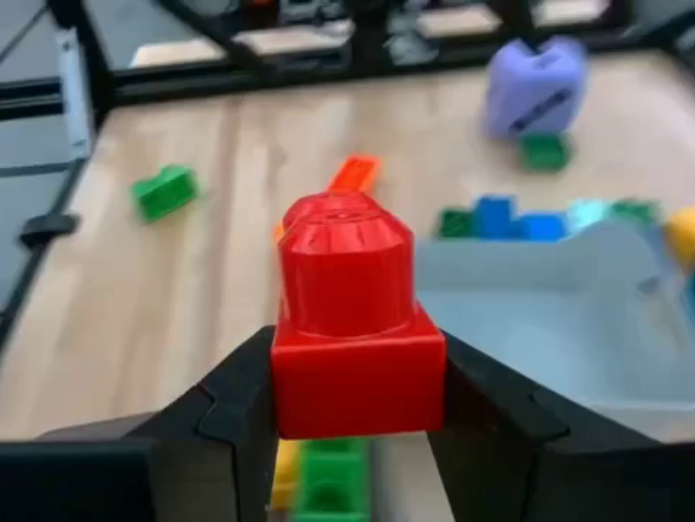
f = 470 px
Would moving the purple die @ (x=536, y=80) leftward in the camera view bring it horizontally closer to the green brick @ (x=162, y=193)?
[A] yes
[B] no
A
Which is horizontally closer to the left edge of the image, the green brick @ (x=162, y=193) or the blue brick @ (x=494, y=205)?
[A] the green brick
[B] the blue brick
A
